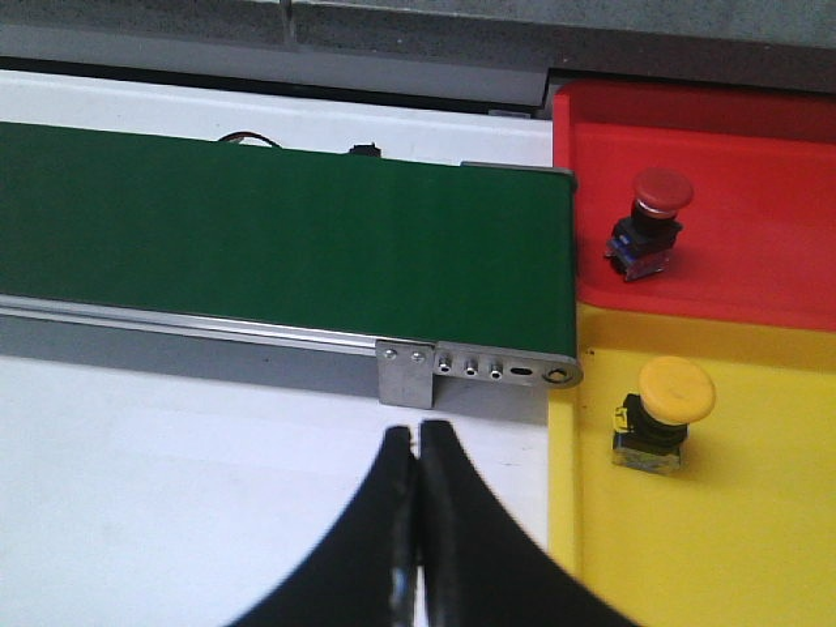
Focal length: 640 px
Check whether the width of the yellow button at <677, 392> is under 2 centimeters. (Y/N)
N.
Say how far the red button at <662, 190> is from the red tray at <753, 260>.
11.7 centimeters or so.
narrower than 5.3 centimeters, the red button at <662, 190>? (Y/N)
Y.
